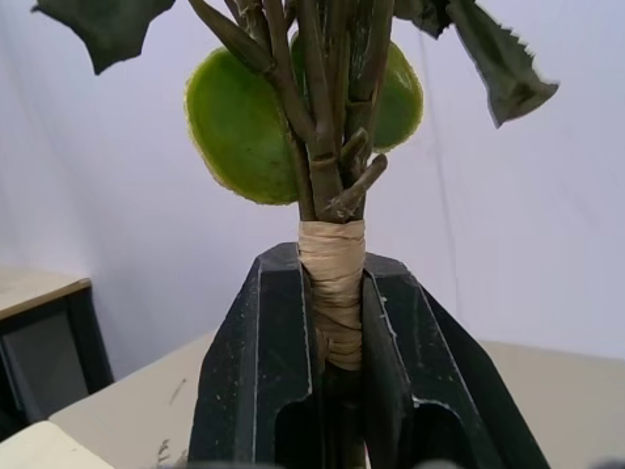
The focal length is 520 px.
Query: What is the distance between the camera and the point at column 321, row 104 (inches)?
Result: 3.1 inches or so.
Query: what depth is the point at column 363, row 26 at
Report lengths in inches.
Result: 3.1 inches or so.
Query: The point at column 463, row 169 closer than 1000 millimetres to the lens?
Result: Yes.
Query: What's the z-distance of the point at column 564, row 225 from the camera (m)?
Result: Looks like 0.554 metres.
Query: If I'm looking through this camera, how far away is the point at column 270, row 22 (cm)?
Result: 7.8 centimetres, roughly.
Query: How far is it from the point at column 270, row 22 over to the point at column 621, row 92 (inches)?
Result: Approximately 20.1 inches.
